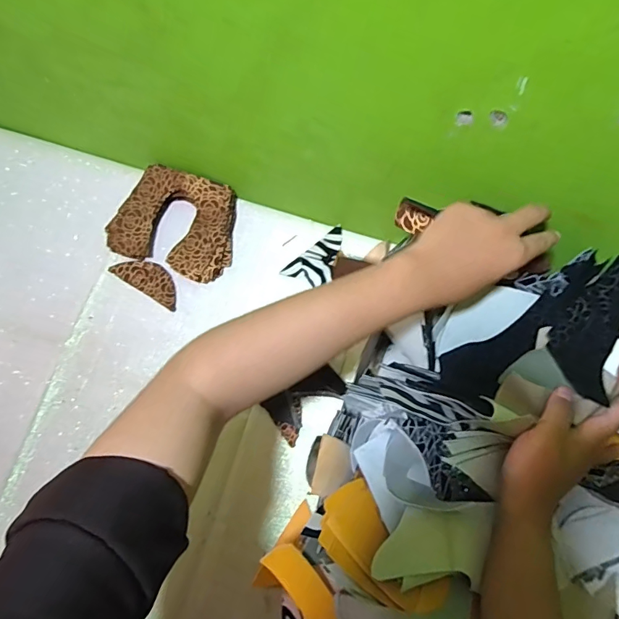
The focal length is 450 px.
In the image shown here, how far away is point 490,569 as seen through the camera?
1.201 feet

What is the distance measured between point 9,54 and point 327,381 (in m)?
0.514

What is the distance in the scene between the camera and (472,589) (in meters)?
0.369

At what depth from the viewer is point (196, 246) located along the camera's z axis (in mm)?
602

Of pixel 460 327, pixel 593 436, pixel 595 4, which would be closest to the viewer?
pixel 595 4

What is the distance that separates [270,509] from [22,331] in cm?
40.4

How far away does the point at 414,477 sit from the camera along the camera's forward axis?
0.412 metres

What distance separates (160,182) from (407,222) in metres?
0.368

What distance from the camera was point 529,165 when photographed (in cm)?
39.1

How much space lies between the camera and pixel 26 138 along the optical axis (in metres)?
0.680

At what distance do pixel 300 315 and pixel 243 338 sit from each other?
4.6cm

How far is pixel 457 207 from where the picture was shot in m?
0.373

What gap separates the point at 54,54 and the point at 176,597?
606mm

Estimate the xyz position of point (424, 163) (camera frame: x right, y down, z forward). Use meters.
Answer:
(0.113, -0.145, 0.447)

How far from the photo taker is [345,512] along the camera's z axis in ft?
1.283

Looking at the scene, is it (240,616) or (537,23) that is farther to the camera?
(240,616)

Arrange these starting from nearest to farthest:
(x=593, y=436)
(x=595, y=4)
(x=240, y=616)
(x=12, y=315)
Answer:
(x=595, y=4) < (x=593, y=436) < (x=240, y=616) < (x=12, y=315)

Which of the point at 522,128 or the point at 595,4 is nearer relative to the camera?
the point at 595,4

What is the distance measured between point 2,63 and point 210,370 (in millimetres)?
468

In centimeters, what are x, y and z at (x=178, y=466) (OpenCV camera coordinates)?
(-8.5, 10.3, 29.5)

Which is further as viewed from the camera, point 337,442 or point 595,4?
point 337,442

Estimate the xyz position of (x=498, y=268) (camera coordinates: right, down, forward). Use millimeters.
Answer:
(150, -33, 358)

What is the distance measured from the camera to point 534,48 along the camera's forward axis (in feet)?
0.941
